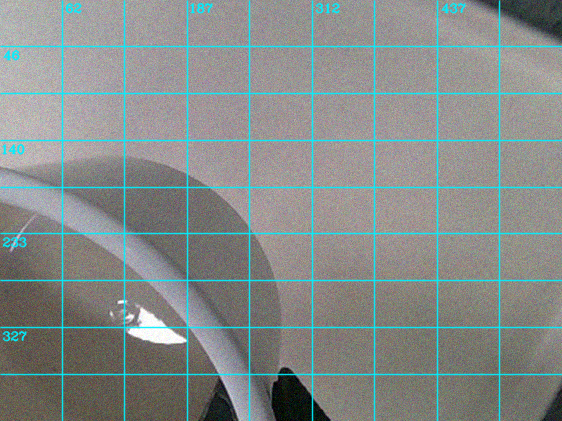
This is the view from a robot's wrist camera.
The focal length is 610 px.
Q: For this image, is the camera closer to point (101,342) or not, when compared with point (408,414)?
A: yes
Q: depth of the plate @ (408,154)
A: 22.7 cm
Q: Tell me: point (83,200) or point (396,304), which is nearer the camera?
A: point (83,200)
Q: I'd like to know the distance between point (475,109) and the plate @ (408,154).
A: 2.8 cm
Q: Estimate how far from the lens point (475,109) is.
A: 22.8 cm
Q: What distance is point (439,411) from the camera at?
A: 22.1 cm
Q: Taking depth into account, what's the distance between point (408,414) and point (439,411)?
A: 1.1 cm
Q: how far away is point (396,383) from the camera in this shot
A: 22.1 cm
